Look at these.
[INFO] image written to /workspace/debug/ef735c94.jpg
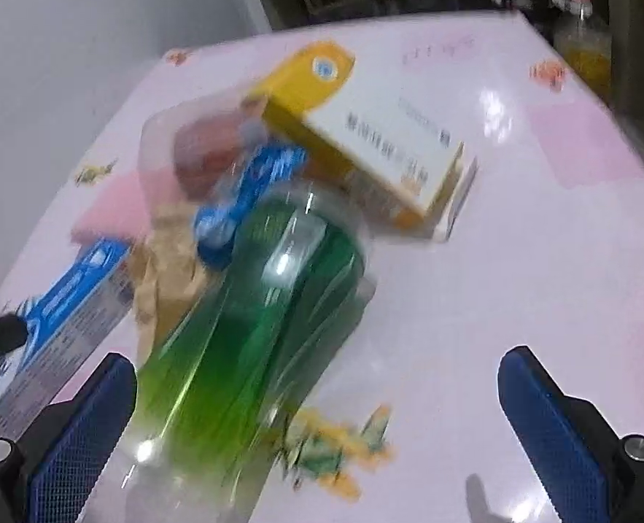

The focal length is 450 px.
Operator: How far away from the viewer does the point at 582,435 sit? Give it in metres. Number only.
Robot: 0.073
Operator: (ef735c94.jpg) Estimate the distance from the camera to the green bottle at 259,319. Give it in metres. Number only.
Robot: 0.194
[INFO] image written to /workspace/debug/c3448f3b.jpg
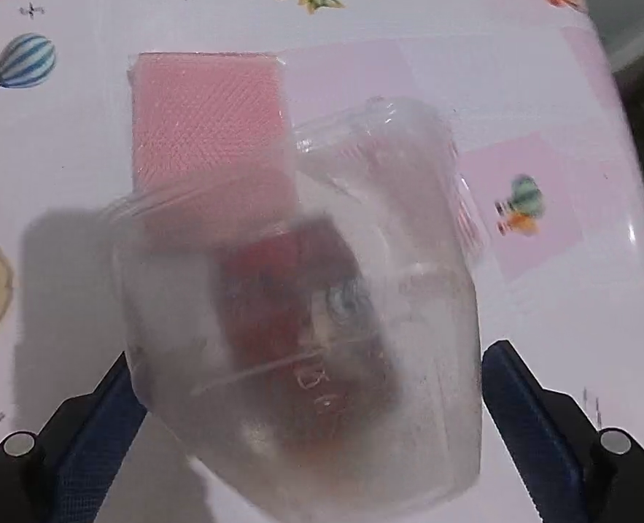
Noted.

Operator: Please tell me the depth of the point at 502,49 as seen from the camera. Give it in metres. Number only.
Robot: 0.322
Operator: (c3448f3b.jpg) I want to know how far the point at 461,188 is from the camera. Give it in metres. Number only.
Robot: 0.284
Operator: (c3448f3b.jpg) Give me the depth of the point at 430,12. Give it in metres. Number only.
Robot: 0.305
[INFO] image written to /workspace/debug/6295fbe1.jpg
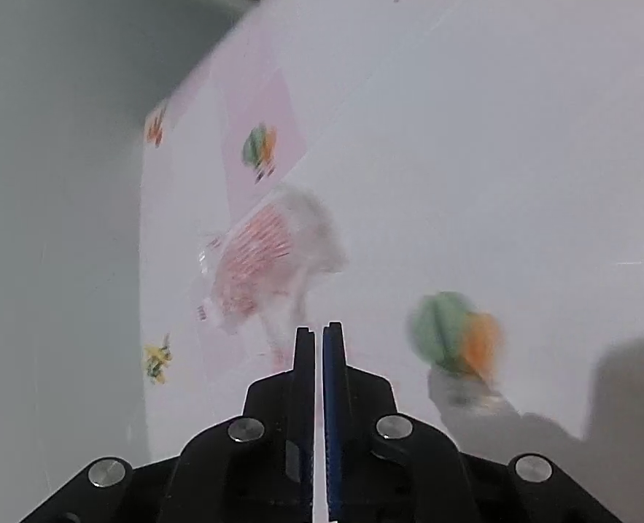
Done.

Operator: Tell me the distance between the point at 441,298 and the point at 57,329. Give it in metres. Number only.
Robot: 0.427
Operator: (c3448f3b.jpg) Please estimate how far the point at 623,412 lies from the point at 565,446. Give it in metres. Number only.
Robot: 0.326
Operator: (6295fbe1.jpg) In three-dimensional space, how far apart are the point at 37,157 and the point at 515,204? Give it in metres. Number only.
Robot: 0.572
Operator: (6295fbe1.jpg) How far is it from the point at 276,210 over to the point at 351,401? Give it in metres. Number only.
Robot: 0.213
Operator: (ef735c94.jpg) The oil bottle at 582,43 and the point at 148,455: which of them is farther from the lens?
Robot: oil bottle at 582,43
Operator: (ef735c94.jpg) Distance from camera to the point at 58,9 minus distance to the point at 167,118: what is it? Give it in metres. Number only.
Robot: 0.160
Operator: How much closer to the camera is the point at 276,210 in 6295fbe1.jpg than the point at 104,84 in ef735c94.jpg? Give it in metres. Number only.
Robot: 0.313
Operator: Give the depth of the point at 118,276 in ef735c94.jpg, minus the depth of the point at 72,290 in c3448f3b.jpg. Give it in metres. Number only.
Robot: 0.086
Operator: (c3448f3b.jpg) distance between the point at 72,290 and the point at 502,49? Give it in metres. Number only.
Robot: 0.358
